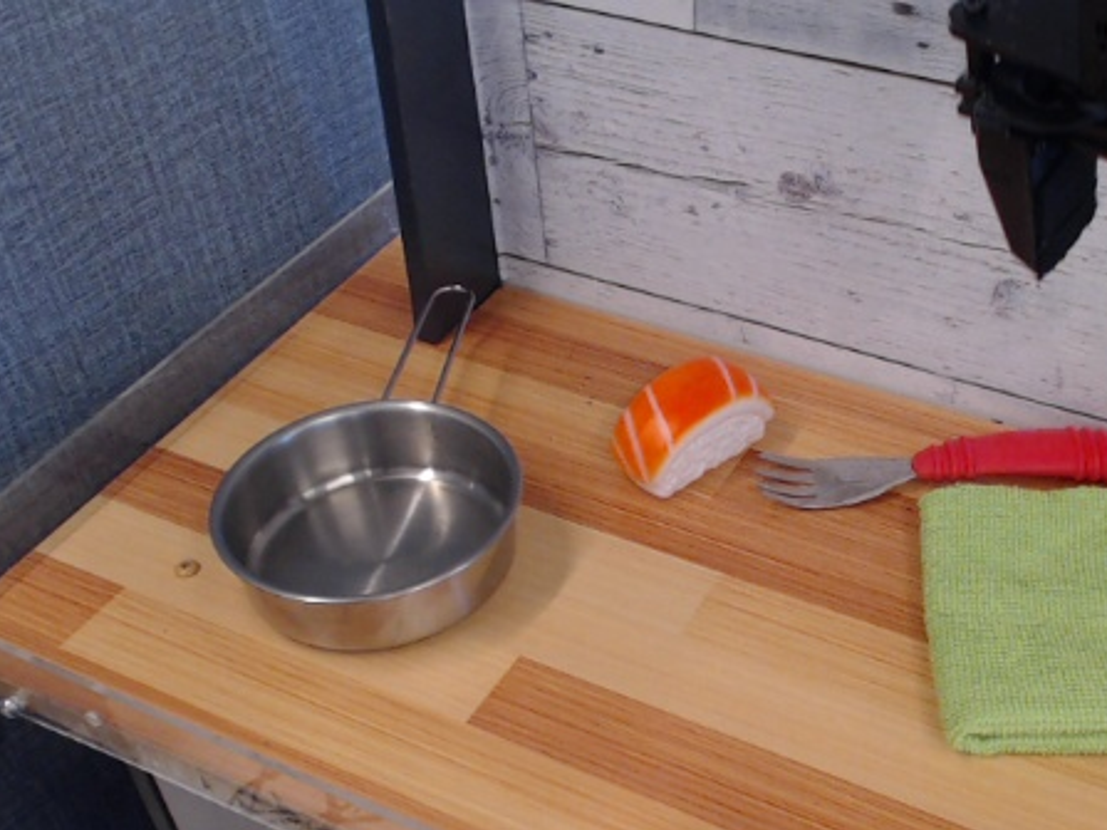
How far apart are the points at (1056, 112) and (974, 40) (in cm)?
2.5
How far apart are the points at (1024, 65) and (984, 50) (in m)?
0.02
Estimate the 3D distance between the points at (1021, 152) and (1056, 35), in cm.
2.6
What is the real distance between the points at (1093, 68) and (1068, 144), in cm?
3.4
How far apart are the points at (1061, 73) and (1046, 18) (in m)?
0.02
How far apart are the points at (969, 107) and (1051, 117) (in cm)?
2.3
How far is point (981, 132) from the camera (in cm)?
34.5
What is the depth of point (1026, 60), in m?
0.33
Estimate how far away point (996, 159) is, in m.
0.35
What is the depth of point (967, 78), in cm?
35.2
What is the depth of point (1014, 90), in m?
0.34
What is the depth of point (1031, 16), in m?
0.33
